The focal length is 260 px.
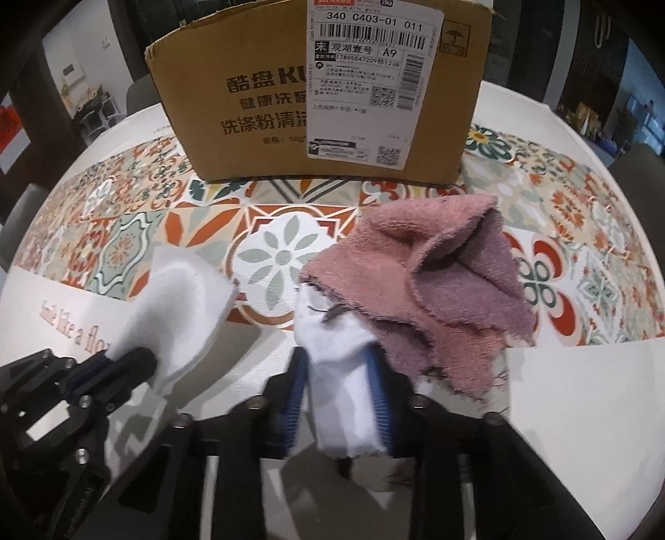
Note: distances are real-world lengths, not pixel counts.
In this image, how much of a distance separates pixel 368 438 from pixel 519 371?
0.316 ft

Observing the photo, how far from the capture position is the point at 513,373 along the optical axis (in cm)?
11.7

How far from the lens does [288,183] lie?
0.198 meters

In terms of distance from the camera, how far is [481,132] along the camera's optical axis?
0.236m

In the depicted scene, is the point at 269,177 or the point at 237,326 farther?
the point at 269,177

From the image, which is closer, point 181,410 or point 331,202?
point 181,410

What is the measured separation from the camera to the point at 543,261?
5.87 inches

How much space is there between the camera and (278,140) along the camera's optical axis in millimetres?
162

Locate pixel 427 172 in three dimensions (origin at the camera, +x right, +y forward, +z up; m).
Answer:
(0.069, 0.172, 0.086)

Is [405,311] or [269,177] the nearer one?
[405,311]

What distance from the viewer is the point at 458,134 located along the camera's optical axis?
136mm

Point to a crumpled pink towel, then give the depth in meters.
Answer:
(432, 291), 0.111 meters

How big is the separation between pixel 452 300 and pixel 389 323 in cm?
3.2

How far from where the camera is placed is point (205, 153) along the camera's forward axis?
17.4 cm

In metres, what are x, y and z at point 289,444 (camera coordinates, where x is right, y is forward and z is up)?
(-0.015, 0.069, -0.051)

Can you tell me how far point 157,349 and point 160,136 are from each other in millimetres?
405

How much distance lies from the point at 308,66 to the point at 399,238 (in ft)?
0.389

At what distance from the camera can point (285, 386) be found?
9.0 cm
